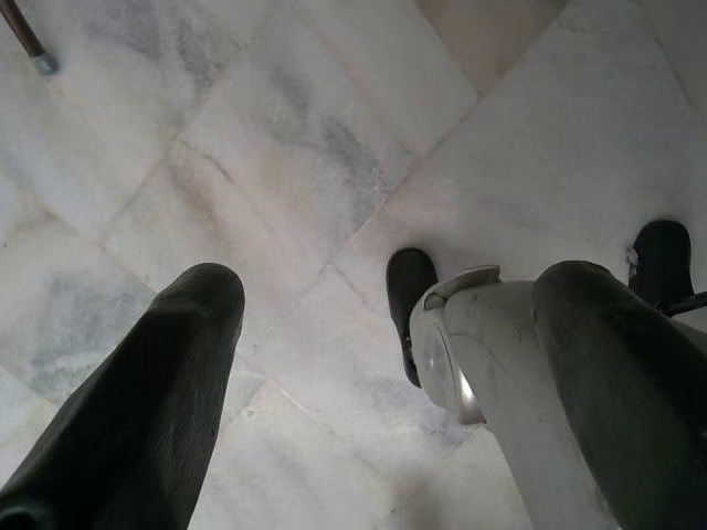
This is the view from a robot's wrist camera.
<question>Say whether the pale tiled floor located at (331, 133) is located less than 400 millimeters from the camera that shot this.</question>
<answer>no</answer>
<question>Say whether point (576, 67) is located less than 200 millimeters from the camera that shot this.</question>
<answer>no</answer>
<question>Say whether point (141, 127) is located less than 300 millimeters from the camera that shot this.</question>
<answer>no</answer>
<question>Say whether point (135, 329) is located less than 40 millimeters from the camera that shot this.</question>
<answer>no</answer>
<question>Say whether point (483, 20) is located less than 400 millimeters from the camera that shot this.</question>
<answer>no</answer>
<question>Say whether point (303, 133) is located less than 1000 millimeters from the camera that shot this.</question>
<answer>yes</answer>
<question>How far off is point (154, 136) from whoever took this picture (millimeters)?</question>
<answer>~598 millimeters</answer>
